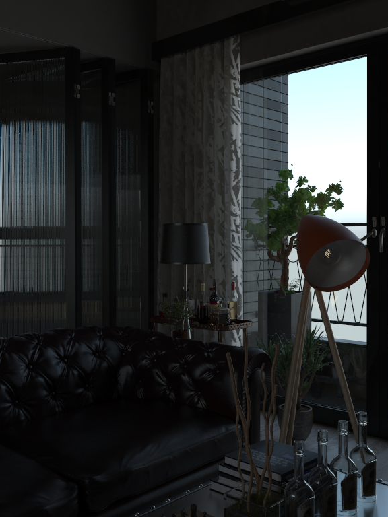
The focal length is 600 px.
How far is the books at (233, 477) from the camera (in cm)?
206.7
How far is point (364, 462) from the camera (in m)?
1.950
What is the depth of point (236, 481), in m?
2.046
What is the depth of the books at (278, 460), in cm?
206.7
